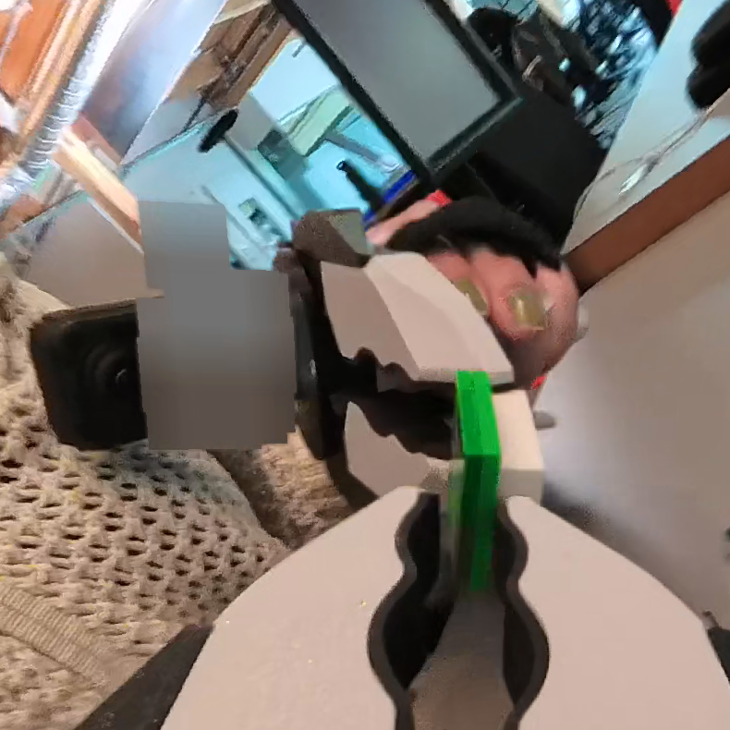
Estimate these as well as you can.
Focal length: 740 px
### please estimate depth for the surface at (533, 668)
About 81 millimetres from the camera.

### Find the real distance, not the image one, between the surface at (533, 668) and the surface at (404, 648).
I get 21 millimetres.

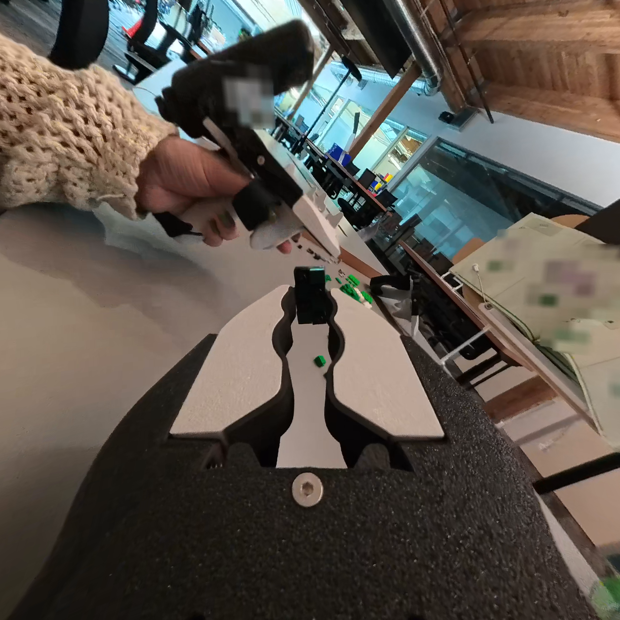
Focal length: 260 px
### please estimate depth for the surface at (393, 98)
About 4544 millimetres from the camera.

### Find the real distance, not the image one, between the surface at (117, 237) and the surface at (67, 31).
I get 876 millimetres.

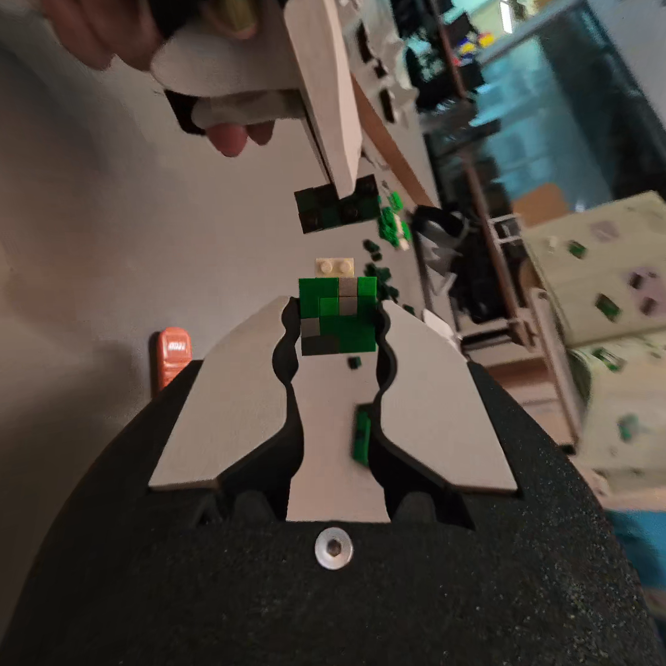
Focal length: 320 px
### please estimate depth for the surface at (557, 301)
About 436 millimetres from the camera.

### Find the real distance, not the image one, between the surface at (570, 390) and the surface at (632, 294).
I get 148 millimetres.

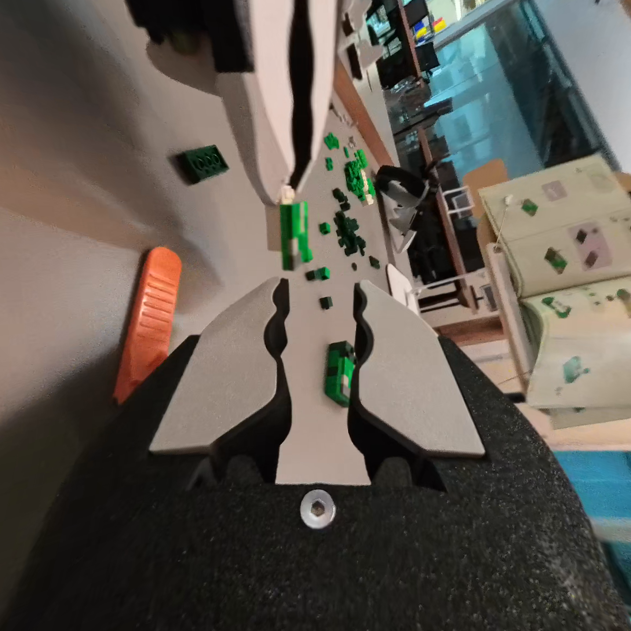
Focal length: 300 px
### please estimate depth for the surface at (27, 16)
About 115 millimetres from the camera.

### Find the real distance, not the image one, between the surface at (172, 276) and the surface at (528, 153).
I get 5101 millimetres.

